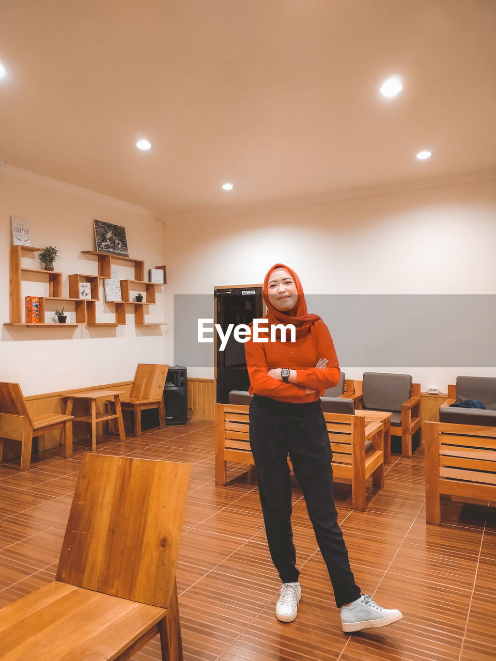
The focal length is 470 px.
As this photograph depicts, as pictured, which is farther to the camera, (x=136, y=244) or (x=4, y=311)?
(x=136, y=244)

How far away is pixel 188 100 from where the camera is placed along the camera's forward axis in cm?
383

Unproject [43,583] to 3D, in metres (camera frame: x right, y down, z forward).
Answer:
(-1.17, 1.45, 2.68)

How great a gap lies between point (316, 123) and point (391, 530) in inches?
137

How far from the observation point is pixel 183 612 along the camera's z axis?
7.84 ft

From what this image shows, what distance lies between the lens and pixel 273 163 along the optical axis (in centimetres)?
533

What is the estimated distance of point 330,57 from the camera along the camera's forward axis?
3.25 meters

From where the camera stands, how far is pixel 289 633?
2.22 m

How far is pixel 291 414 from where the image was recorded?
2.22 m

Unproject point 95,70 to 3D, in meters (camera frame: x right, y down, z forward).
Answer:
(-1.10, -1.88, 3.40)

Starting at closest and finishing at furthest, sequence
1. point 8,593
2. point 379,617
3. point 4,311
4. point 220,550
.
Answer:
point 379,617, point 8,593, point 220,550, point 4,311

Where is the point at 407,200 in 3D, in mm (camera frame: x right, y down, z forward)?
(2057, -1684, 6062)

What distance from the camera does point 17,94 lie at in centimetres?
372

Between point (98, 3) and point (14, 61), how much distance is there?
0.96m

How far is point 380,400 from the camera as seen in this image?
5910mm

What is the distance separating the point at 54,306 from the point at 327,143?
148 inches

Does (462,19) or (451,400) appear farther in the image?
(451,400)

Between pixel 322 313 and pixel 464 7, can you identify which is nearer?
pixel 464 7

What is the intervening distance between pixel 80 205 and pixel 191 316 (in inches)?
93.5

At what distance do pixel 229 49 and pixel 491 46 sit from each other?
5.75 ft

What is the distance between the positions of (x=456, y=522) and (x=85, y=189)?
573cm

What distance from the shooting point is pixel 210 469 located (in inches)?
193

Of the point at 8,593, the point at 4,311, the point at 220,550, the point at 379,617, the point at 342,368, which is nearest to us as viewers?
the point at 379,617
